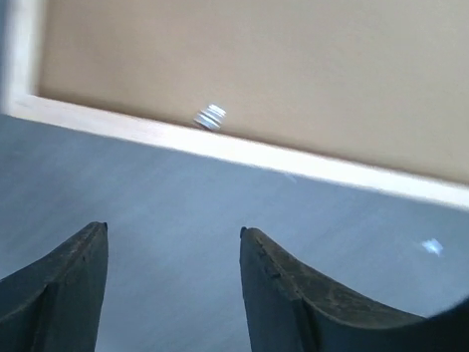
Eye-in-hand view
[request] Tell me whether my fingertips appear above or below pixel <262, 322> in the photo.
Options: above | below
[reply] above
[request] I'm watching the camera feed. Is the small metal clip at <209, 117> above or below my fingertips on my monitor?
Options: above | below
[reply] above
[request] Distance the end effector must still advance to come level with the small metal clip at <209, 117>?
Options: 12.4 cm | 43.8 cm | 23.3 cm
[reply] 12.4 cm
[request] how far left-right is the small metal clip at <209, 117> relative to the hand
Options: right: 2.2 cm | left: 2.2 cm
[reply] right: 2.2 cm
